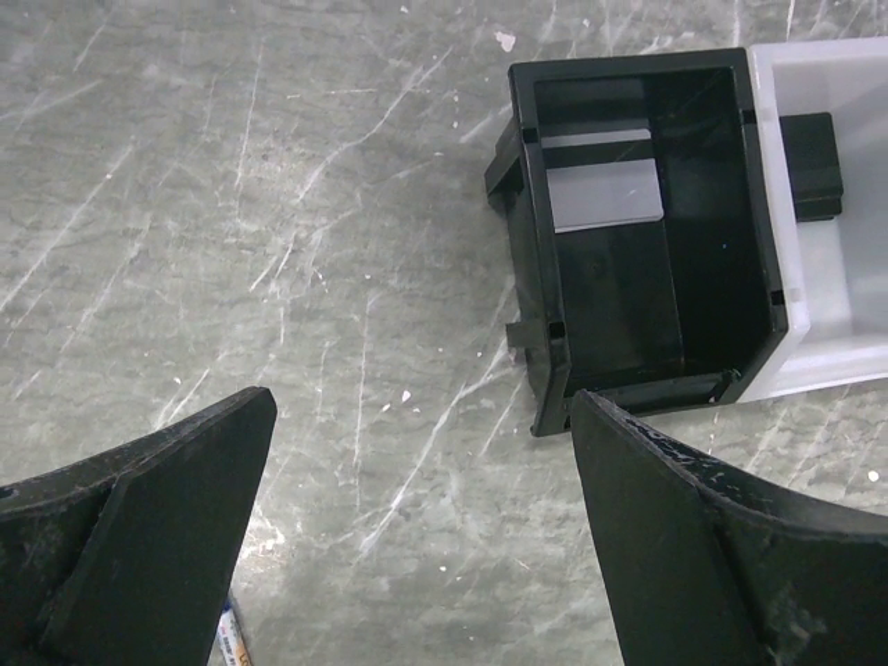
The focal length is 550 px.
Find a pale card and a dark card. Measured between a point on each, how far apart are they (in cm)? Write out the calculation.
Pale card: pixel (600, 188), depth: about 32.8 cm
Dark card: pixel (812, 164), depth: about 34.2 cm
Offset across the image: about 14.1 cm
Depth offset = 34.2 - 32.8 = 1.4 cm
Distance = sqrt(offset across the image^2 + depth offset^2) = sqrt(14.1^2 + 1.4^2) = 14.2 cm
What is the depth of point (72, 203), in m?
0.295
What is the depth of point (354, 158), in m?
0.315
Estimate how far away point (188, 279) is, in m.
0.301
